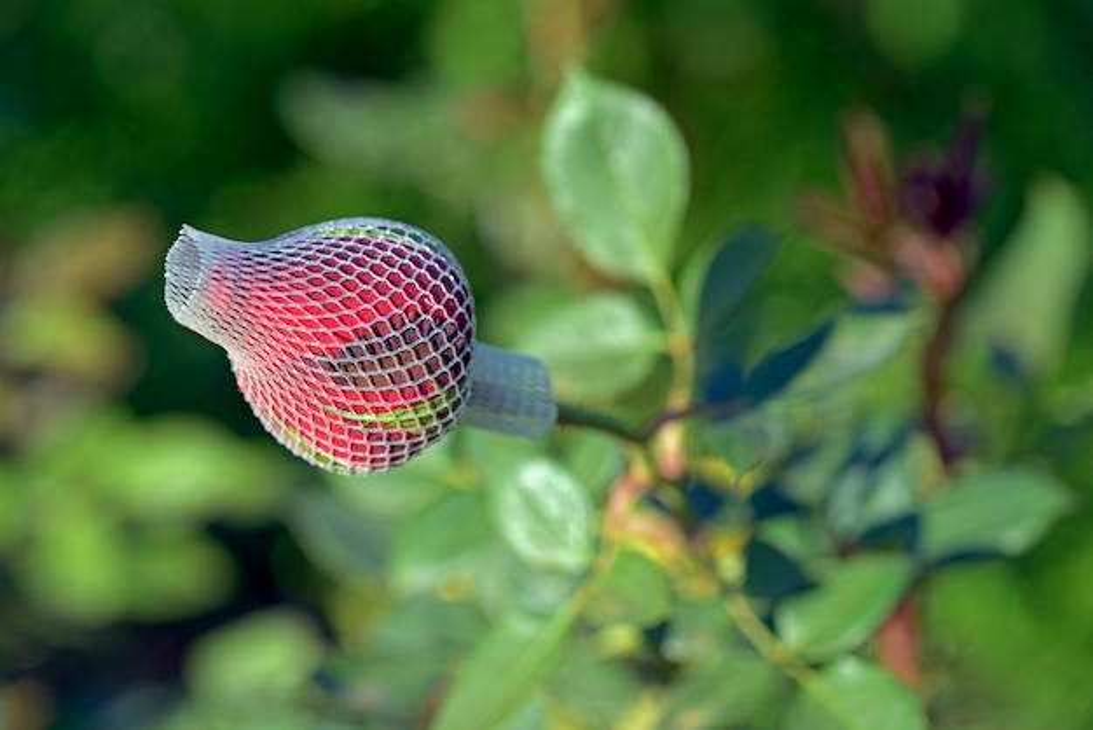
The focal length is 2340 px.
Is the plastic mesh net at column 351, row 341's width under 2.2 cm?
no
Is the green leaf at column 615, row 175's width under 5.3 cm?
yes
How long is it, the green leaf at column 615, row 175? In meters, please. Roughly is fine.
0.04 m
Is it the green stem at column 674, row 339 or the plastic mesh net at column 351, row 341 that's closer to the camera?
the plastic mesh net
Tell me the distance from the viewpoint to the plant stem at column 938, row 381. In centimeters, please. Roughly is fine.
46 cm
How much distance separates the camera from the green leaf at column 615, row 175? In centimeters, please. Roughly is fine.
44 cm
